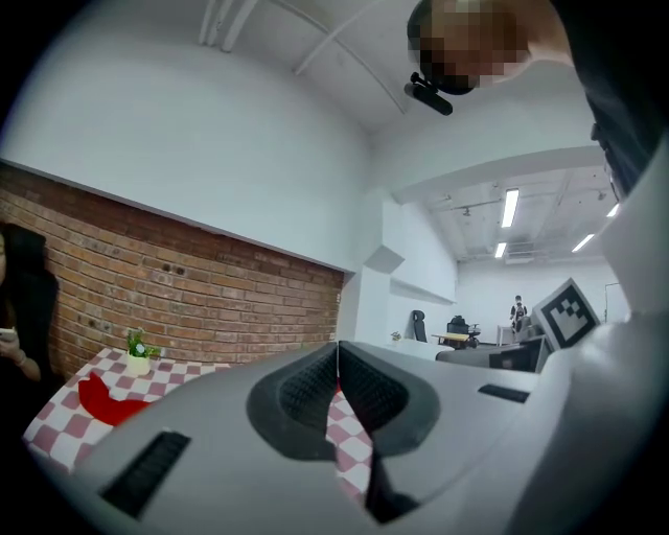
Kindly provide the distance between the spot at pixel [459, 325] and the spot at pixel [340, 122]. [m] Digits only.
4.36
Depth to the spot at pixel [340, 122], please. [m] Digits only.
1.20
Please compute the straight-line distance between the spot at pixel [346, 162] and the spot at pixel [423, 353]. [m] Digits only.
1.91
Please verify whether the lens is less than 2 metres from the spot at pixel [360, 268]. (Y/N)
Y
Depth reading at the spot at pixel [459, 325], in m? Digits only.
3.04
Looking at this photo, what's the depth of the spot at pixel [425, 251], in m? Digits only.
2.40
